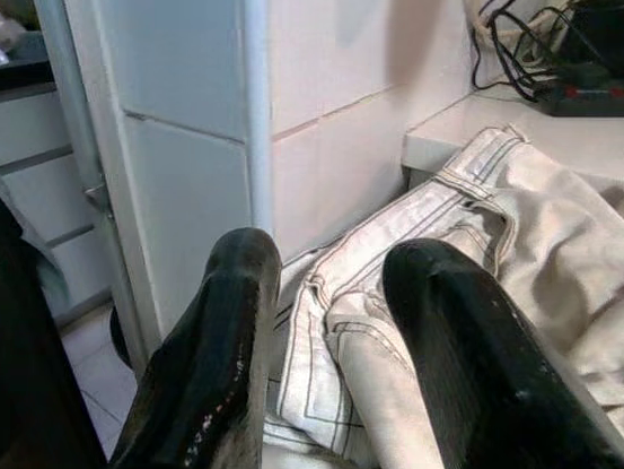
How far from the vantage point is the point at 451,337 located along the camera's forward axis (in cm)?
7.1

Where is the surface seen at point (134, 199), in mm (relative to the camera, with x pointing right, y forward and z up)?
(-145, 364, 29)

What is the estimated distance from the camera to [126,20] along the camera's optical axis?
0.952 ft

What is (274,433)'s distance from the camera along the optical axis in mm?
208

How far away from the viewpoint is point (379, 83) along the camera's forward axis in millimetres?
371

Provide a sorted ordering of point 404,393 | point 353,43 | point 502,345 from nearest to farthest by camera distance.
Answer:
point 502,345 < point 404,393 < point 353,43

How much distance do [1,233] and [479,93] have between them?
539 millimetres

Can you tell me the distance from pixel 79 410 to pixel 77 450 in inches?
1.60

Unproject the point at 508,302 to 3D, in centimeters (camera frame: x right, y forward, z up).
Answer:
(3.1, 7.4, -1.1)

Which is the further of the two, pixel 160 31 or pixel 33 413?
pixel 33 413

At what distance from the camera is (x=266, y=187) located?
29.4 centimetres

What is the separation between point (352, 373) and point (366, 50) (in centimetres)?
23.9

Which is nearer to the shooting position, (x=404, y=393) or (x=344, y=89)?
(x=404, y=393)

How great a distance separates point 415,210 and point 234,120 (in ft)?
0.501

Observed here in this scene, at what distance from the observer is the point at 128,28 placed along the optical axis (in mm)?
292

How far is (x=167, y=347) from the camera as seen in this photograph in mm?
65

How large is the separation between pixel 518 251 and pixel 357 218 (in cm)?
15.5

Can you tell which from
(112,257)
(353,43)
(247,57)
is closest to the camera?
(247,57)

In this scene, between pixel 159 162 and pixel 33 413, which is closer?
pixel 159 162

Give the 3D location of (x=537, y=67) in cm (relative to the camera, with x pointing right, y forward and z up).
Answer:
(29.5, 59.7, 21.9)

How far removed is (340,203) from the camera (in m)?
0.382

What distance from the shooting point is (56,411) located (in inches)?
17.30

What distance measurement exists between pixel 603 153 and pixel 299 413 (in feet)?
1.231
